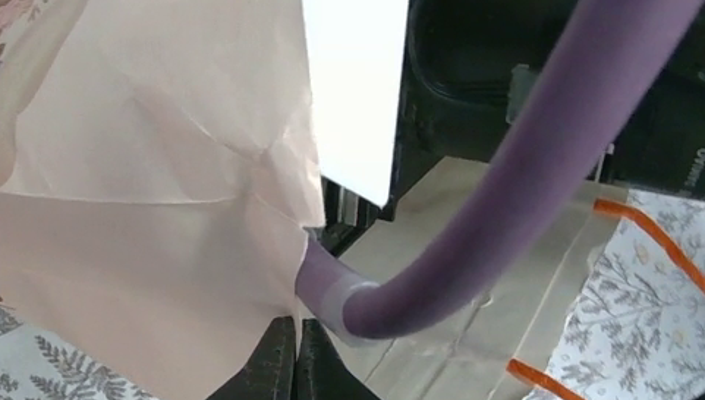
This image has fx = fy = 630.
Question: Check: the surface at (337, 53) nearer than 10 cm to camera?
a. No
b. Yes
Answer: a

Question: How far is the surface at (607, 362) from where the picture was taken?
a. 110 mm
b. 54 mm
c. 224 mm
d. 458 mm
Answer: d

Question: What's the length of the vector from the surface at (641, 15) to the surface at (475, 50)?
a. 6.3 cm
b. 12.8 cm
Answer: b

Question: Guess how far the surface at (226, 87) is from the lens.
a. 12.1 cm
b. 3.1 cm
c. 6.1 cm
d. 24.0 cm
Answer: a

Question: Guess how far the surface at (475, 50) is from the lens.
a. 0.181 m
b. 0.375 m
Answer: a

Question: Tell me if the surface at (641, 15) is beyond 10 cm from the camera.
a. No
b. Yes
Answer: a

